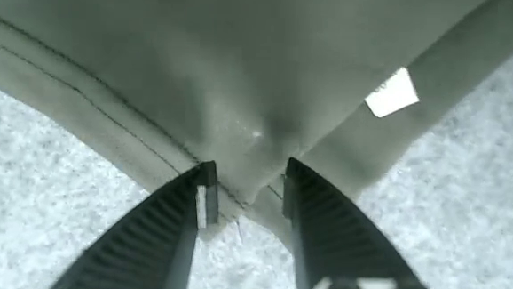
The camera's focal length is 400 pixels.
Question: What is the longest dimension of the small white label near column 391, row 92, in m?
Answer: around 0.015 m

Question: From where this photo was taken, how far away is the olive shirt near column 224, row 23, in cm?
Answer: around 12.5 cm

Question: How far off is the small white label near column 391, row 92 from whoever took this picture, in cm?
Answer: around 12.7 cm

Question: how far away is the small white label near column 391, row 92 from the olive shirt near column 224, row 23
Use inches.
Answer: around 2.2 in

